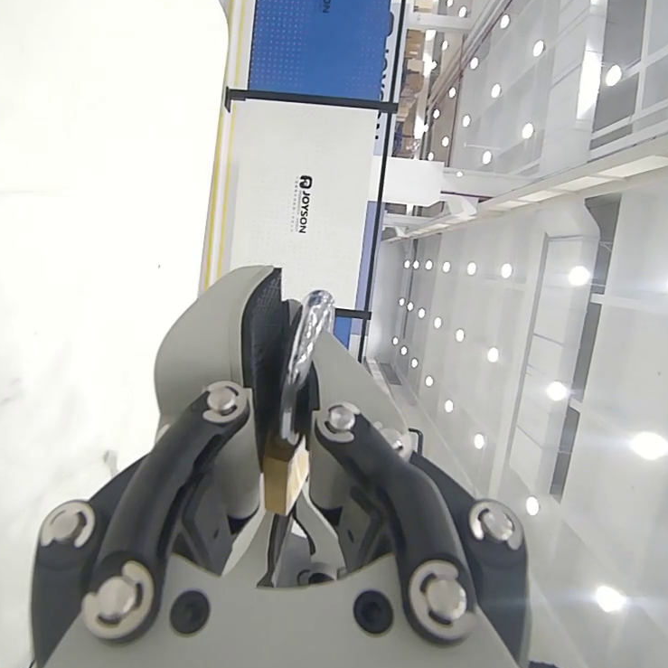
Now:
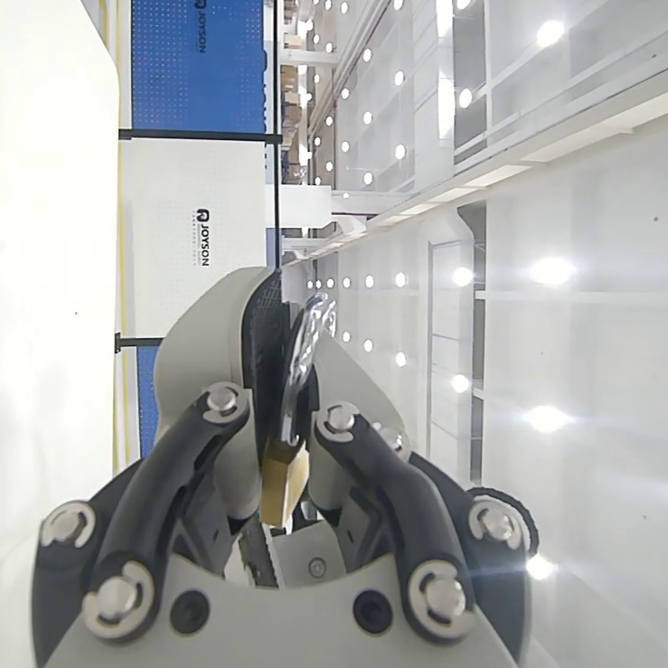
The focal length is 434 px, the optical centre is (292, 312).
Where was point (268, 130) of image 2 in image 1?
[385, 98]
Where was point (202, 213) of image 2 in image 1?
[305, 180]
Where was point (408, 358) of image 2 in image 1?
[501, 355]
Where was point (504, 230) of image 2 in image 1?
[638, 229]
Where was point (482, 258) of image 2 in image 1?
[606, 258]
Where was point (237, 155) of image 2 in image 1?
[348, 122]
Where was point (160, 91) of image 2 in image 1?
[279, 52]
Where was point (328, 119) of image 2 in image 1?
[451, 90]
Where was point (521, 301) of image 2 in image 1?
[643, 311]
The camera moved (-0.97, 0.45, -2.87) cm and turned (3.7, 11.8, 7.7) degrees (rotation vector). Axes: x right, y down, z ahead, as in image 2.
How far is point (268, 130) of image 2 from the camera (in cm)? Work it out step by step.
In image 1: (385, 98)
Lens distortion: small
Corrected for the turn = (385, 98) rotated by (-3.7, -11.8, -7.7) degrees = (267, 131)
Disparity in x = 267 - 268 = -1 px, too small to triangulate
Estimated depth ~ 305.0 cm
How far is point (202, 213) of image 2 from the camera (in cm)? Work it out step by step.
In image 1: (305, 180)
Lens distortion: small
Corrected for the turn = (305, 180) rotated by (-3.7, -11.8, -7.7) degrees = (199, 213)
Disparity in x = 199 - 202 = -3 px, too small to triangulate
Estimated depth ~ 303.9 cm
